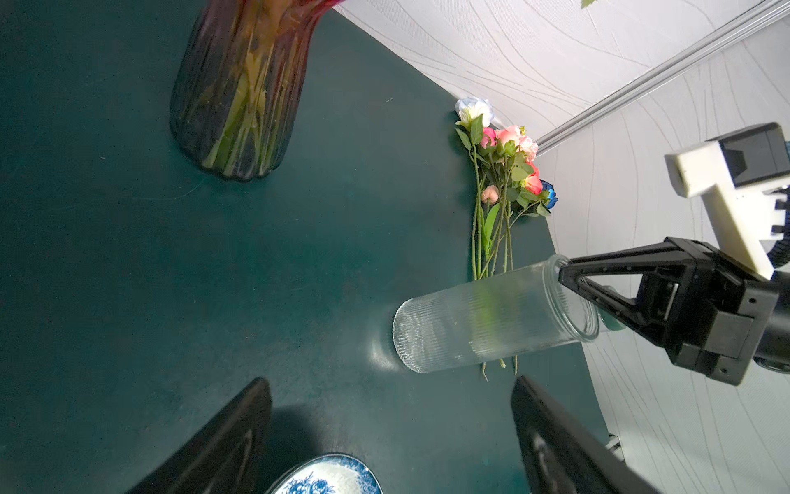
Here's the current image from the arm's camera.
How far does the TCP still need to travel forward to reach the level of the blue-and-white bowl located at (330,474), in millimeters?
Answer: 59 mm
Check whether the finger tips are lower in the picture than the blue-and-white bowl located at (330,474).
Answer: no
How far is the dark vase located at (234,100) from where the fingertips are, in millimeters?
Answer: 231 mm
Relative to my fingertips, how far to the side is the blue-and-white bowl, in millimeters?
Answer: left 50 mm
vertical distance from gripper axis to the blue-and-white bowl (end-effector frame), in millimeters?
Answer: down 179 mm
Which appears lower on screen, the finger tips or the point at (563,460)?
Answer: the point at (563,460)
